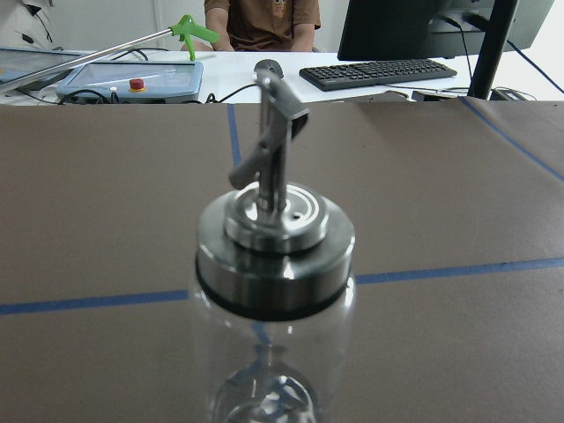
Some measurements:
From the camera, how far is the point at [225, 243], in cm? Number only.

12.1

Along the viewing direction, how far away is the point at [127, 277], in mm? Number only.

335

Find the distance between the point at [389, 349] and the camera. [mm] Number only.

293

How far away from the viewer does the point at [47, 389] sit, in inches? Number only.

10.0

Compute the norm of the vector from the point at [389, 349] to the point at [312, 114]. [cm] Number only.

42.6

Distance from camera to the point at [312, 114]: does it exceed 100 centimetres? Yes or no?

No.

